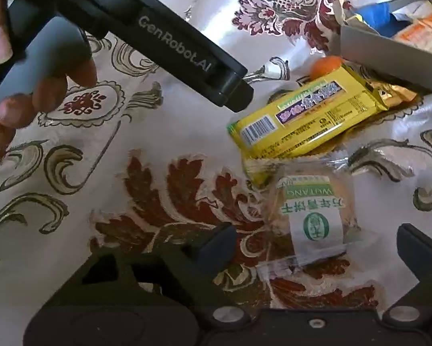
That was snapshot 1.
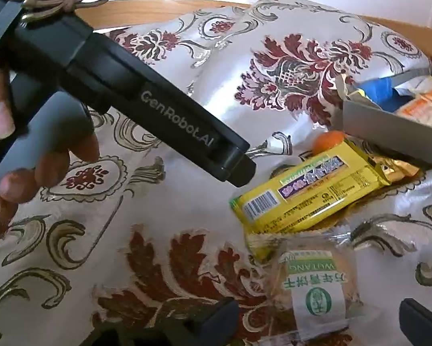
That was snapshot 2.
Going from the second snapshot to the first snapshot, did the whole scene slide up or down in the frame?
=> up
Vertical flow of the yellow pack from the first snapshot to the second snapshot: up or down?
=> down
